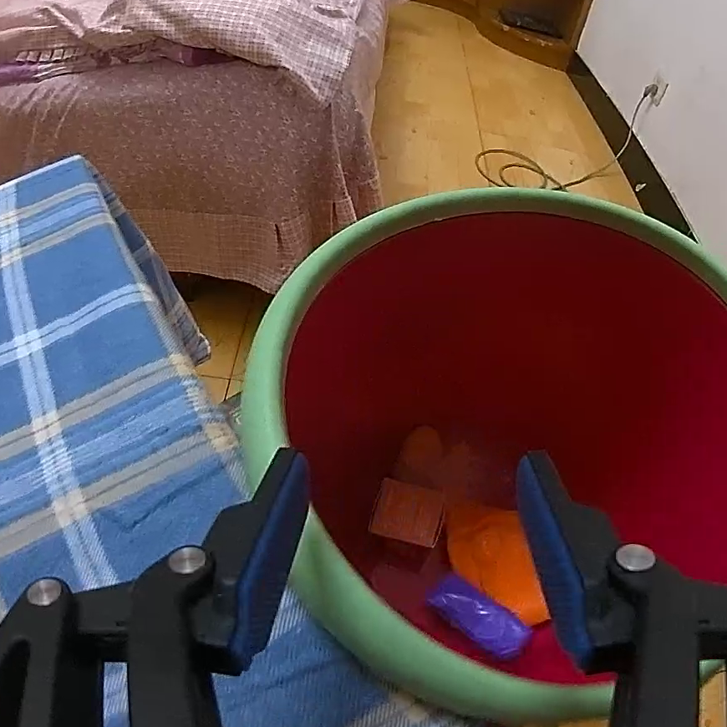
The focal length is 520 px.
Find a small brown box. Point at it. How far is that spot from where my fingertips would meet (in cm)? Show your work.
Where the fingertips would meet: at (418, 463), depth ≈ 13.1 cm
Small brown box: at (409, 511), depth ≈ 35.1 cm
Ahead = object depth - fingertip depth = 35.1 - 13.1 = 22.0 cm
Right of the fingertips ≈ -0.7 cm
Down from the fingertips ≈ 9.5 cm
Total distance = sqrt(ahead^2 + right^2 + down^2) = sqrt(22.0^2 + (-0.7)^2 + 9.5^2) = 24.0 cm
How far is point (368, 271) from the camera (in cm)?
23.4
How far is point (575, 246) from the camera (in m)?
0.273
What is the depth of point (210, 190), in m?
0.667
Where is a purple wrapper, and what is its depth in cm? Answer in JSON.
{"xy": [477, 612], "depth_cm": 30.8}
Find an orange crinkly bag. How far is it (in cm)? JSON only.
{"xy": [492, 550], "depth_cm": 36.3}
